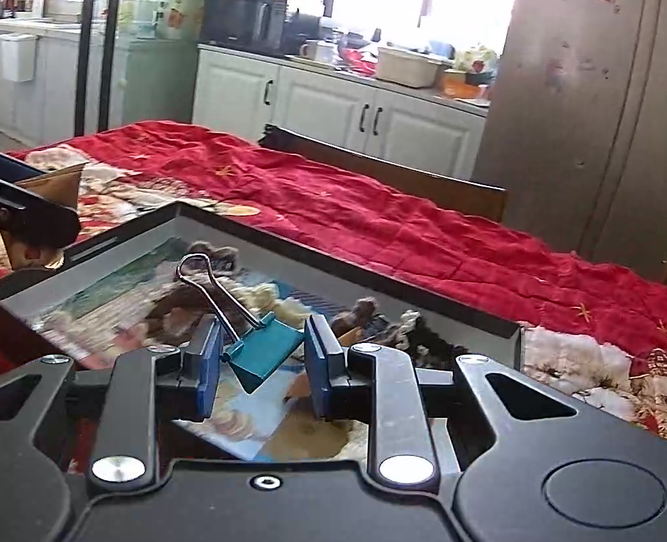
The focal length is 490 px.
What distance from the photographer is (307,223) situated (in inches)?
21.27

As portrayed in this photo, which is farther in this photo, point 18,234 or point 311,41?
point 311,41

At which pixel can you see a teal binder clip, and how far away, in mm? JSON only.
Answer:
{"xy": [262, 350], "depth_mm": 135}

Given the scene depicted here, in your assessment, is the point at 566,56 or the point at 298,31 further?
the point at 298,31

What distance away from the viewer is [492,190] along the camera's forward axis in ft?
2.500

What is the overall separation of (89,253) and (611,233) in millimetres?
1393

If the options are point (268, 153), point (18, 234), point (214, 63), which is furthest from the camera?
point (214, 63)

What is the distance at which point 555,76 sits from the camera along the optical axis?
1.214 metres

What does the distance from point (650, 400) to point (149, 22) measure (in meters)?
2.234

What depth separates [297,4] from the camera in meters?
1.899

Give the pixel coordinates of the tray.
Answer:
(17, 313)

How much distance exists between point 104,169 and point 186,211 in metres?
0.201

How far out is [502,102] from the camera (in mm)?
1310

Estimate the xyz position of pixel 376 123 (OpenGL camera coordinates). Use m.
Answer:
(0.178, 0.572, -1.853)

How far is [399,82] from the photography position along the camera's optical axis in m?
1.858

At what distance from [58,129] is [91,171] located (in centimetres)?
232.0

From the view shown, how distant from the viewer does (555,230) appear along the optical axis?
1364 mm

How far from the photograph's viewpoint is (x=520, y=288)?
1.655 ft

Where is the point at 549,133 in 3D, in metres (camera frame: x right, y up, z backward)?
(0.637, 0.373, -1.282)
